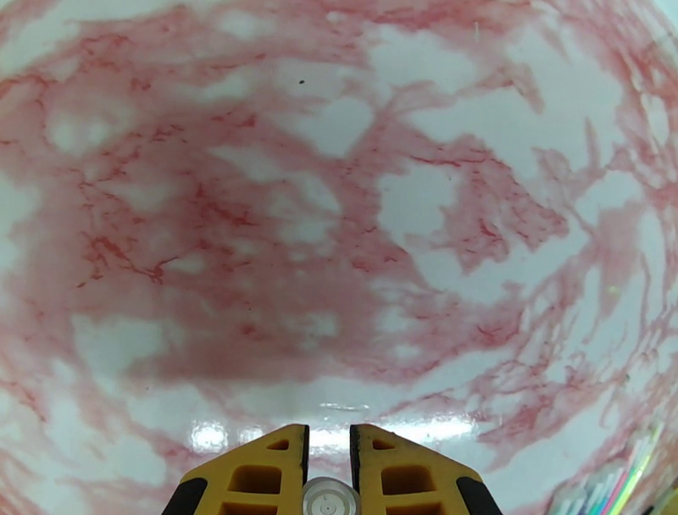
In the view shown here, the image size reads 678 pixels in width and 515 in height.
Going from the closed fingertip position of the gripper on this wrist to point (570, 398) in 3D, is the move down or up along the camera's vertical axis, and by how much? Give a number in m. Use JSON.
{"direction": "down", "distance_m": 0.023}

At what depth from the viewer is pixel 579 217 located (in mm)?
129

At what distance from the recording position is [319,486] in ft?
0.216

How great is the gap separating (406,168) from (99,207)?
0.324 feet

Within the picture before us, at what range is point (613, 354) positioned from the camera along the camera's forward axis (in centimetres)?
15.0

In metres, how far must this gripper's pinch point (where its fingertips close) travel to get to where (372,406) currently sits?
0.032

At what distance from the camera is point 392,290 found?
0.379 ft

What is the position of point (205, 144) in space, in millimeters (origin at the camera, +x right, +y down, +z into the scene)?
(-37, -35, 98)

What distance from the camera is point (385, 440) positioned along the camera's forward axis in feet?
0.256

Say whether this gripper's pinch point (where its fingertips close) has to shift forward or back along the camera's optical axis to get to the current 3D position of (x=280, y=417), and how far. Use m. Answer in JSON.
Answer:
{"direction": "forward", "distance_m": 0.024}

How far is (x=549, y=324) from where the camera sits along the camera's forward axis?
0.436 ft

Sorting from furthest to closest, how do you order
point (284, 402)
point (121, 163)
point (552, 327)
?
point (552, 327), point (284, 402), point (121, 163)

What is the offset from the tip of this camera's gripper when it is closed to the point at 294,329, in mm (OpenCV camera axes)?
(-14, -27, 21)

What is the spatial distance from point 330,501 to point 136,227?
91 mm

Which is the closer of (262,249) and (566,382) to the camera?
(262,249)

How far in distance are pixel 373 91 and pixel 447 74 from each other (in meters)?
0.030

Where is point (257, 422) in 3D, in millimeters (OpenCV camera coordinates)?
(-25, 55, 112)

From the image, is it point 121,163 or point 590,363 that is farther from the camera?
point 590,363

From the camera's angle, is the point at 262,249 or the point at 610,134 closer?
the point at 262,249

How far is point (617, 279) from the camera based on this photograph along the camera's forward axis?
142mm

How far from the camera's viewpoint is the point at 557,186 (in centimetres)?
12.5

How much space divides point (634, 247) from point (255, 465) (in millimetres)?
207

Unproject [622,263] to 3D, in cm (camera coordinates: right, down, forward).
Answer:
(15.5, 0.1, 14.1)

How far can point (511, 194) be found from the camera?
4.73 inches

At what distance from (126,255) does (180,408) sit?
0.054 m

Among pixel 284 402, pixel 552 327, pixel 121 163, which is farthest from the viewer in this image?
pixel 552 327

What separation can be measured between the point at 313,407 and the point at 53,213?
111 mm
